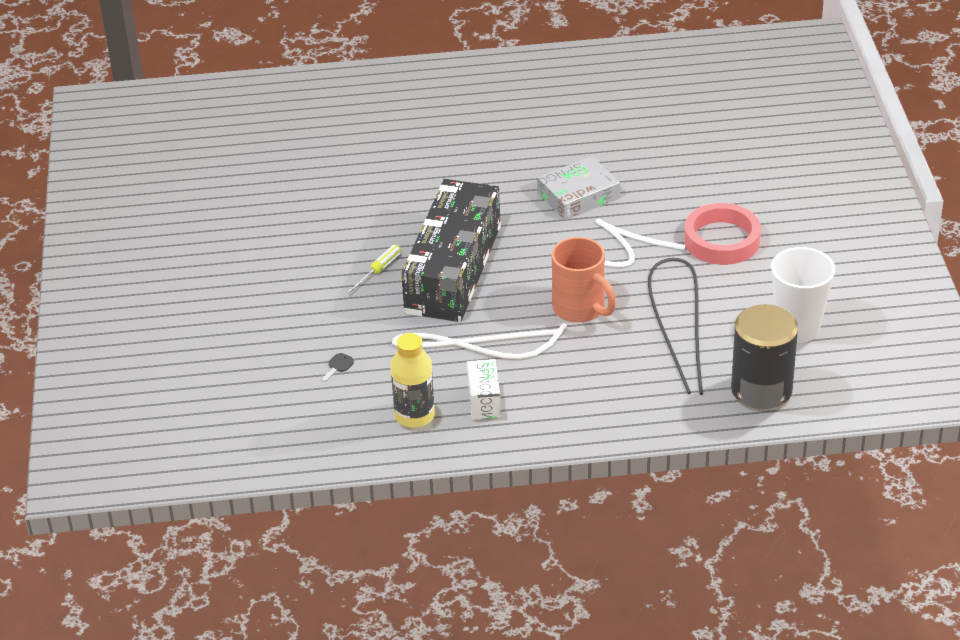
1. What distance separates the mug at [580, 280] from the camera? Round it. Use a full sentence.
The mug at [580, 280] sits 267 cm from the camera.
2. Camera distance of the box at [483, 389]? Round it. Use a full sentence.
From the lens, the box at [483, 389] is about 257 cm away.
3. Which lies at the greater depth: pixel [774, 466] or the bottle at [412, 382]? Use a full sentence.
Out of pixel [774, 466] and the bottle at [412, 382], the one further from the camera is pixel [774, 466].
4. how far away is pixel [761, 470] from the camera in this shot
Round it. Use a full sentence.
The distance from the camera to pixel [761, 470] is 367 cm.
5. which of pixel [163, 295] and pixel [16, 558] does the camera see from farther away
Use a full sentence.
Of pixel [163, 295] and pixel [16, 558], the more distant from the viewpoint is pixel [16, 558].
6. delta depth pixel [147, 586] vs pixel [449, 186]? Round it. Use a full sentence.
The offset in depth of pixel [147, 586] relative to pixel [449, 186] is 70 cm.
